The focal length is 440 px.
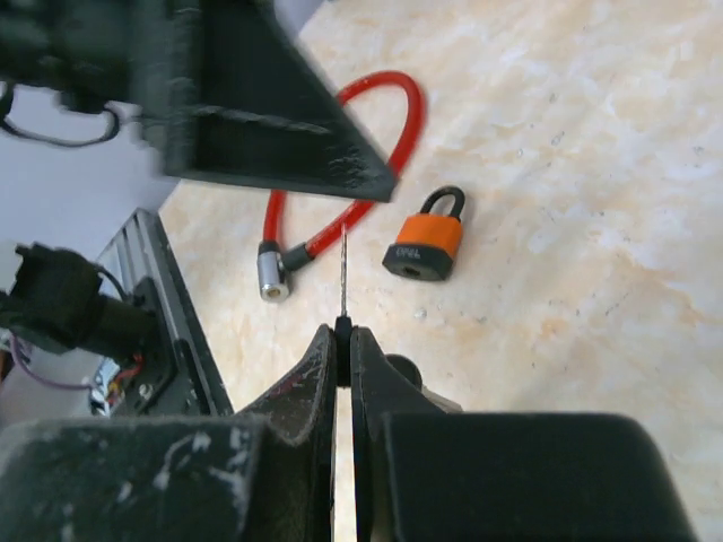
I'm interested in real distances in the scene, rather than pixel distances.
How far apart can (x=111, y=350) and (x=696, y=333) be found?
0.496 m

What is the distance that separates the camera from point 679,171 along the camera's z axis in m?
0.232

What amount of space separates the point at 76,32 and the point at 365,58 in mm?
381

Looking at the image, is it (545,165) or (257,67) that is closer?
(257,67)

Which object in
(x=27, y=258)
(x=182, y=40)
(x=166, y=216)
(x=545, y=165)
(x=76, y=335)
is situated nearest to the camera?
(x=182, y=40)

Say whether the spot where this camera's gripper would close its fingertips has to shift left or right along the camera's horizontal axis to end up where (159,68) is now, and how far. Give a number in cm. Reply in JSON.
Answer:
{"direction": "left", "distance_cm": 6.1}

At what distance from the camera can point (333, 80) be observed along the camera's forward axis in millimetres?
517

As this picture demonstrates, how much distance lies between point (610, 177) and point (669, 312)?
0.088 meters

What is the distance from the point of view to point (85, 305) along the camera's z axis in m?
0.430

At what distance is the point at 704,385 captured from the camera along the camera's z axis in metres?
0.187

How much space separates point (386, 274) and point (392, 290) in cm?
1.5

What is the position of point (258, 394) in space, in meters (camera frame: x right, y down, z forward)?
(-0.083, 0.096, 0.355)

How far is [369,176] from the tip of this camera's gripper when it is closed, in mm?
62

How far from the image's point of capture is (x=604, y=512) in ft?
0.099

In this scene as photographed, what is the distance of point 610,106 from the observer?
0.903 ft

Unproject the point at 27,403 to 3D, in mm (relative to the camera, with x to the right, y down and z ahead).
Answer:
(-485, 187, 635)

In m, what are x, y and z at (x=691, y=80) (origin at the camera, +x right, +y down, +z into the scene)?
(0.189, -0.111, 0.250)

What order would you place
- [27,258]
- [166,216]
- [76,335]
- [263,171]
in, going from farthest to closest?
[166,216] → [76,335] → [27,258] → [263,171]

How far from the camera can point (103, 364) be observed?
0.529 m

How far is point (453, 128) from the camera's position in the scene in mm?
354

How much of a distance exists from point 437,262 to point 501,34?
0.743 ft

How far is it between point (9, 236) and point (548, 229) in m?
0.767

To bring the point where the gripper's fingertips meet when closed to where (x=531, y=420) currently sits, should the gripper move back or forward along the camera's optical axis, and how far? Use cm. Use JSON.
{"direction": "back", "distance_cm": 11.4}

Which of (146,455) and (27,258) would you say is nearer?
(146,455)

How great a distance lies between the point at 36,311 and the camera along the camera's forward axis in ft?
1.286

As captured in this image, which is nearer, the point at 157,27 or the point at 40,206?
the point at 157,27

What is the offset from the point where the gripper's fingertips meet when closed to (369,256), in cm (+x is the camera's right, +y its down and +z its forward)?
(1.0, -3.4, 19.8)
